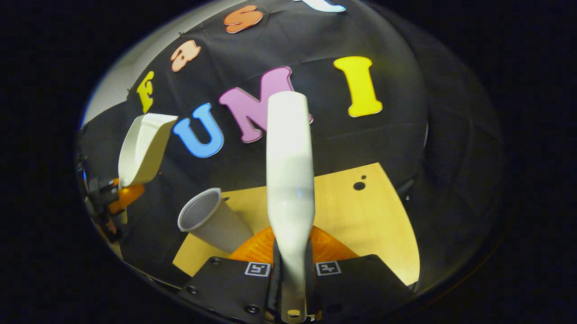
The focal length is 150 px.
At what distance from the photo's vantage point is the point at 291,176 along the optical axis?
91 millimetres

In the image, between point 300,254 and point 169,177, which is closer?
point 300,254

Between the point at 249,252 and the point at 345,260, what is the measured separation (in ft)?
0.20

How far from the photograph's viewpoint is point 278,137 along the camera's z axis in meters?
0.10

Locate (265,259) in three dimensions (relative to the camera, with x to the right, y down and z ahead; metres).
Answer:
(-0.012, 0.058, 0.077)

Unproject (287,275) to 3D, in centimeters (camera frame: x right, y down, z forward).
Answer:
(0.2, 8.0, 8.4)

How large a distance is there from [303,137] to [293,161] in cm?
2.1

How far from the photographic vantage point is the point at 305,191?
0.297 feet

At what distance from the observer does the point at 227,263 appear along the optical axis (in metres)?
0.06

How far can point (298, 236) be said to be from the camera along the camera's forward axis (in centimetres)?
8.7

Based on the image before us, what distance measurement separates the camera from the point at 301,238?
88 millimetres

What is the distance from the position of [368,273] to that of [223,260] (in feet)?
0.27

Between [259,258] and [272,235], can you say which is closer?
[259,258]

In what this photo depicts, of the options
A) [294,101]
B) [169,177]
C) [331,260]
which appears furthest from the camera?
[169,177]

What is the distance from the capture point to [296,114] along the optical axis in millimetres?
98

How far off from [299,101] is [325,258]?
0.409 ft

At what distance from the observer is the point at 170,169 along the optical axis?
60.2cm
